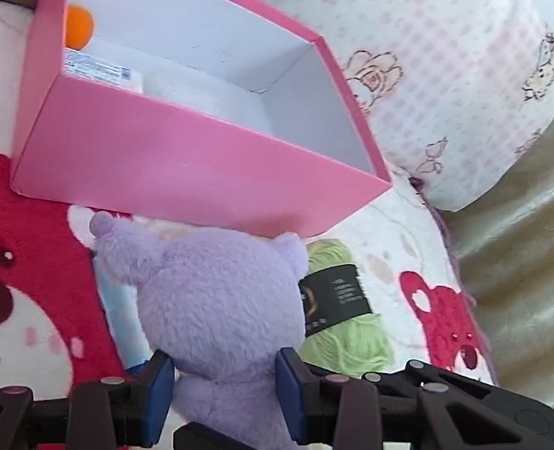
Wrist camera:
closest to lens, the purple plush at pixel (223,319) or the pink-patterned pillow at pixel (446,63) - The purple plush.
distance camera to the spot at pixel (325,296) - 329 millimeters.
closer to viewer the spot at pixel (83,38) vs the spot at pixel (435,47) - The spot at pixel (83,38).
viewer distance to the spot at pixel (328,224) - 414 millimeters.
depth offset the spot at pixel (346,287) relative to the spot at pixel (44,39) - 87 millimeters.
